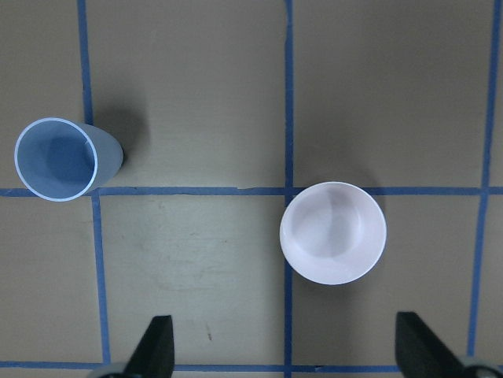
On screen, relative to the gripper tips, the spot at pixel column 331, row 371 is lower.
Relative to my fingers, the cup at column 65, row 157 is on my left.
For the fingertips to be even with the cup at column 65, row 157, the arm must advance 21.2 centimeters.
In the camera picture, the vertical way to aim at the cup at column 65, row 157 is up.
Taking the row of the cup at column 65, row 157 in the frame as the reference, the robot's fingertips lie below it.
